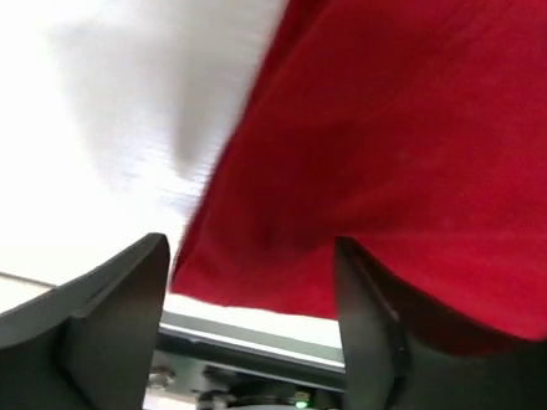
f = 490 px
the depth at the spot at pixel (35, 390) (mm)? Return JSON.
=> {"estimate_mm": 67}
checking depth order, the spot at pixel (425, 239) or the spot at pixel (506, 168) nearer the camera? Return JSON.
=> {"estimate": "spot at pixel (506, 168)"}
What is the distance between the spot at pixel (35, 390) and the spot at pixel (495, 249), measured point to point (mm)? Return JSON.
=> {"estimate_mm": 126}
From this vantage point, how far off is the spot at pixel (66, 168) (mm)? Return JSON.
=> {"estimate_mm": 147}
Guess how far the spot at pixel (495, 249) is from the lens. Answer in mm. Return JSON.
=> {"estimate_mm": 145}
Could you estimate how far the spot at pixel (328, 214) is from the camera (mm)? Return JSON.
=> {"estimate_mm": 145}
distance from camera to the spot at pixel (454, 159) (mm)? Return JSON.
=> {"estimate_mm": 124}
